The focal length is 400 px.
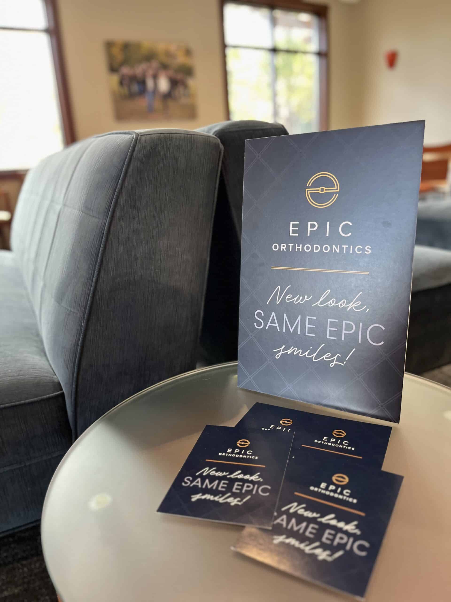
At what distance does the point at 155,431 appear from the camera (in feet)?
1.72

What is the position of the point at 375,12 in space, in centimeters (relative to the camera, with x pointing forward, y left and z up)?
(501, -188, 360)

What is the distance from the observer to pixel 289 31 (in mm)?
5094

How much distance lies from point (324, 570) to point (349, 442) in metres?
0.16

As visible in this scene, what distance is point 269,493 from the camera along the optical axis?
39 centimetres

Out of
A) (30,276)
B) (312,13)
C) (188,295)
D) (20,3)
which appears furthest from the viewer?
(312,13)

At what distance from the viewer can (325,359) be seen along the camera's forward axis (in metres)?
0.51

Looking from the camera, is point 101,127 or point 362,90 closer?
point 101,127

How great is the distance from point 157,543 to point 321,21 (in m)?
6.30

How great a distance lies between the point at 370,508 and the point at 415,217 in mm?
292

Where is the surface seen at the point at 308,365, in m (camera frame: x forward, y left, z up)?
(0.53, -0.11, -0.08)

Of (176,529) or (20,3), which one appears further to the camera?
(20,3)

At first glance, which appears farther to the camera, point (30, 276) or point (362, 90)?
point (362, 90)

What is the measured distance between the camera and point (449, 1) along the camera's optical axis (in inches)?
165

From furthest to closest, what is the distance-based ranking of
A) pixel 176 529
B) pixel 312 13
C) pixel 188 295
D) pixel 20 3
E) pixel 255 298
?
pixel 312 13 > pixel 20 3 > pixel 188 295 > pixel 255 298 > pixel 176 529

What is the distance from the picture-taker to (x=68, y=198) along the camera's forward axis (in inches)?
35.3

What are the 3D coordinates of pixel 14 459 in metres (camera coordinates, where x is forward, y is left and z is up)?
(0.72, 0.38, -0.28)

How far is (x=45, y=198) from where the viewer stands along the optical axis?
49.6 inches

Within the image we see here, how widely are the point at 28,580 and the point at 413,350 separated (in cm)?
116

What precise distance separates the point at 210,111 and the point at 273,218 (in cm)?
465

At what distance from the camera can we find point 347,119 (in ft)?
19.1

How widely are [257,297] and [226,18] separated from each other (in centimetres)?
525

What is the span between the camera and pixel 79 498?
0.42 metres
